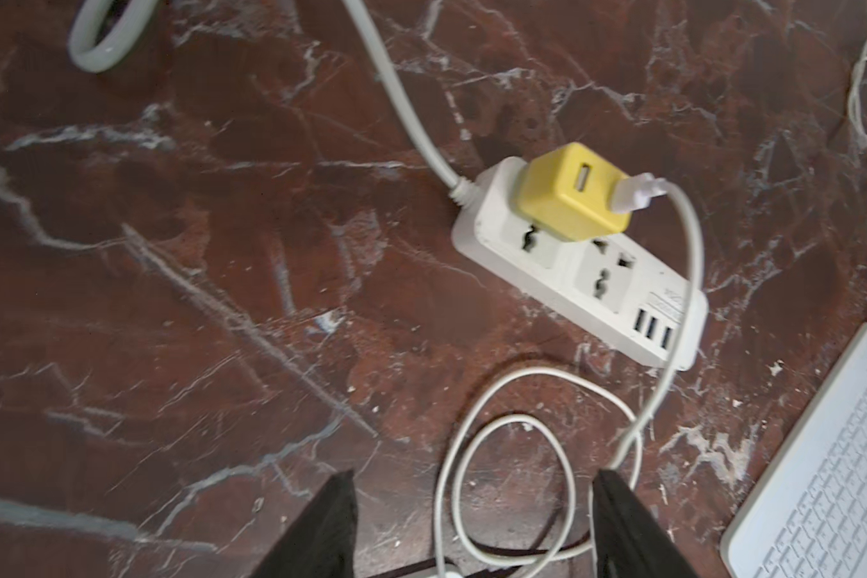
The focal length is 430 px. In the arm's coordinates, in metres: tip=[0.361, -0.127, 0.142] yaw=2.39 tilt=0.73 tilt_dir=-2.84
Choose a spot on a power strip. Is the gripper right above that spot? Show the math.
Power strip: pixel (602, 279)
Spot straight below the gripper: (368, 396)
Gap right in the image ≈ 0.119 m
Gap up in the image ≈ 0.055 m
Image right, in the arm's axes = (cos(yaw), sin(yaw)) = (cos(2.39), sin(2.39)) = (-0.731, 0.683)
Image up, in the arm's axes = (-sin(yaw), cos(yaw)) = (-0.683, -0.731)
Move = gap right · image right + gap up · image up = 0.119 · (-0.731, 0.683) + 0.055 · (-0.683, -0.731) = (-0.125, 0.041) m
Goal = tip + move = (0.361, -0.127) + (-0.125, 0.041) = (0.236, -0.086) m
Length of the move = √((-0.125)² + 0.041²) = 0.132 m
Lined up (within 0.02 m)? 0.132 ≥ 0.02, so no
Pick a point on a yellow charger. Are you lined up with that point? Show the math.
Yellow charger: pixel (568, 182)
Spot straight below the gripper: (368, 396)
Gap right in the image ≈ 0.066 m
Gap up in the image ≈ 0.088 m
Image right, in the arm's axes = (cos(yaw), sin(yaw)) = (cos(2.39), sin(2.39)) = (-0.731, 0.683)
Image up, in the arm's axes = (-sin(yaw), cos(yaw)) = (-0.683, -0.731)
Move = gap right · image right + gap up · image up = 0.066 · (-0.731, 0.683) + 0.088 · (-0.683, -0.731) = (-0.108, -0.019) m
Goal = tip + move = (0.361, -0.127) + (-0.108, -0.019) = (0.253, -0.146) m
Length of the move = √((-0.108)² + (-0.019)²) = 0.110 m
Lined up (within 0.02 m)? 0.110 ≥ 0.02, so no
